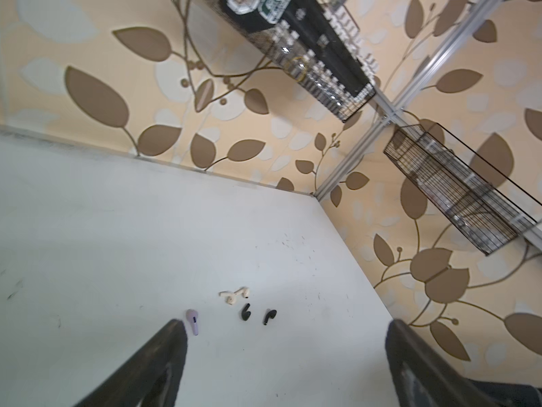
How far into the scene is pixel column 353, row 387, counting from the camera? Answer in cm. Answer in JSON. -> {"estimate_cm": 43.5}
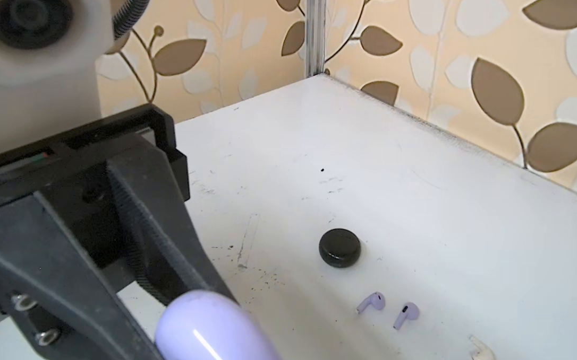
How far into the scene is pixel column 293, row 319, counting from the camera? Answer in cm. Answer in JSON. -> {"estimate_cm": 36.0}
